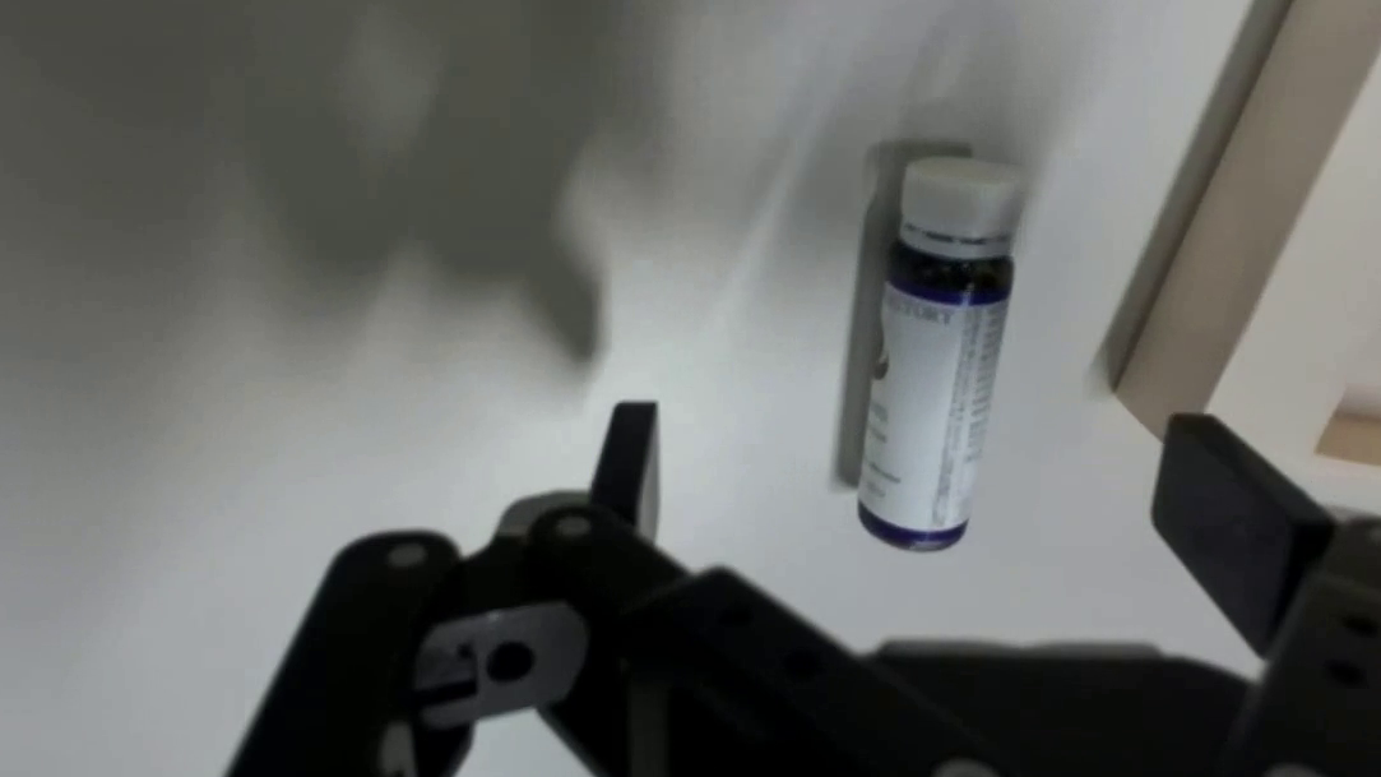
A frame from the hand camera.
longest dimension the bottle
3.4 inches
Let me know the depth of the bottle.
7.2 inches
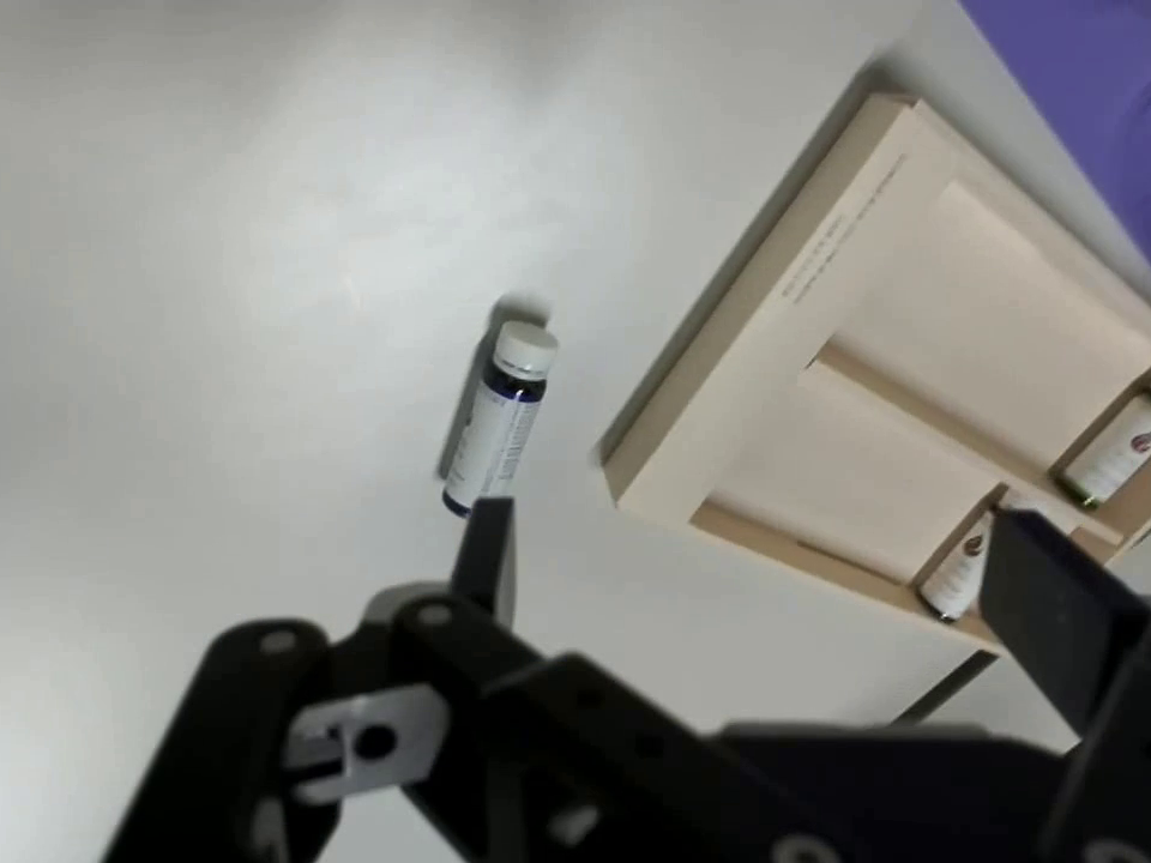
Let me know the depth of the wooden tray.
15.7 inches
